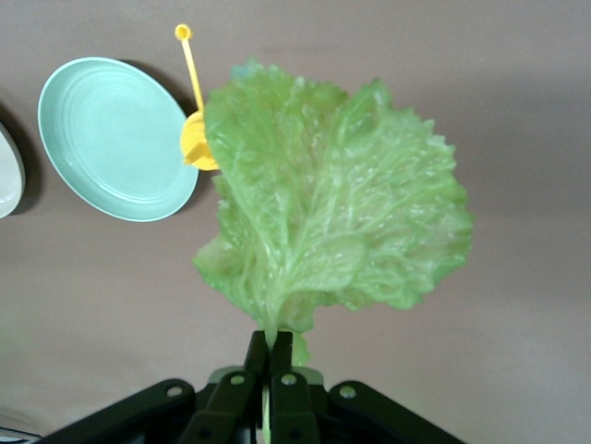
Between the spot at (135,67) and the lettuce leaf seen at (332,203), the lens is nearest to the lettuce leaf seen at (332,203).
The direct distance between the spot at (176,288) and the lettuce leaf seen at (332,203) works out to 48.3 cm.
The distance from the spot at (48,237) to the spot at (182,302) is 22.6 cm.
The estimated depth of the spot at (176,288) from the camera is 55.8 cm.
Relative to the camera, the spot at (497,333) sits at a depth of 50.8 cm.
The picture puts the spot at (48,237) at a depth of 54.5 cm.
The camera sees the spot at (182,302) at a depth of 57.1 cm.
